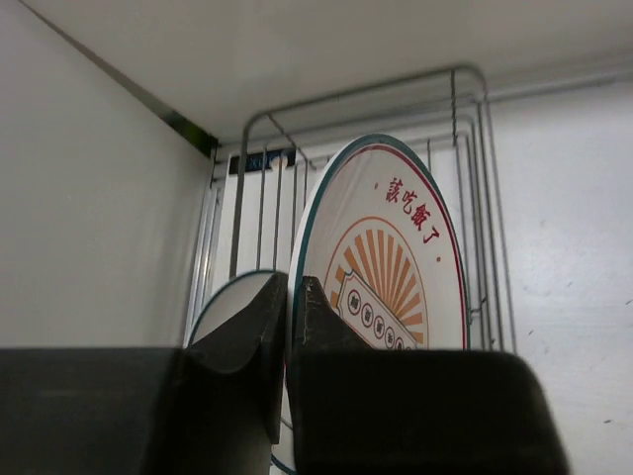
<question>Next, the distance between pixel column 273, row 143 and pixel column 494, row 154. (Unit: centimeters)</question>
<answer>about 28.8 centimetres</answer>
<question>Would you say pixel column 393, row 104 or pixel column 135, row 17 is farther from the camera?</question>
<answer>pixel column 393, row 104</answer>
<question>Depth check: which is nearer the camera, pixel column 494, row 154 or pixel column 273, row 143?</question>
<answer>pixel column 494, row 154</answer>
